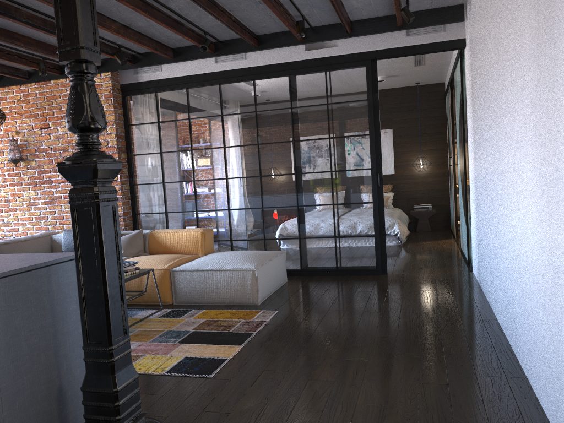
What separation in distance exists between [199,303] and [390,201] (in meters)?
5.48

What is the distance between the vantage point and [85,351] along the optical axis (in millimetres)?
2115

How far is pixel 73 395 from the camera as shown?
231 centimetres

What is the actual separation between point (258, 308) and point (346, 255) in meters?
1.56

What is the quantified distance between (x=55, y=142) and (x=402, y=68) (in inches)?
202

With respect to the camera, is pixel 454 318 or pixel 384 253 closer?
pixel 454 318

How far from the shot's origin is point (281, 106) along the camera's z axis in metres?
5.61

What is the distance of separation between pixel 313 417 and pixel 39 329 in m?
1.31

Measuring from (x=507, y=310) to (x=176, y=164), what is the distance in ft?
13.7

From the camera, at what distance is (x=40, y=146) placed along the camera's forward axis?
20.7ft

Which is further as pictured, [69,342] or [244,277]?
[244,277]

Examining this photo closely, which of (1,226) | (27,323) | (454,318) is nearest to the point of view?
(27,323)

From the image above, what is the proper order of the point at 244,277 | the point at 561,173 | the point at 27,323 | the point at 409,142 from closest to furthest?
the point at 561,173
the point at 27,323
the point at 244,277
the point at 409,142

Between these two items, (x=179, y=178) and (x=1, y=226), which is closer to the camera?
(x=179, y=178)

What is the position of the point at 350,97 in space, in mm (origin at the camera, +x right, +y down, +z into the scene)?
(751, -1296, 5390)

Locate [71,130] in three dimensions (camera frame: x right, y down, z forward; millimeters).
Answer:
(-883, -354, 2048)

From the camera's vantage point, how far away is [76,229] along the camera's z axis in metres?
2.07

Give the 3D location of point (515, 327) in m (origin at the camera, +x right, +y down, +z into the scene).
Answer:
(1.38, 0.67, 2.88)

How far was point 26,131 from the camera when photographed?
6362 millimetres

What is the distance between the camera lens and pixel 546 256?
82.2 inches

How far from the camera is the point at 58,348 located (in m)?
2.23

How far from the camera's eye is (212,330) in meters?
3.77

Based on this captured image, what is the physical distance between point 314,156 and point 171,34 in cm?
202
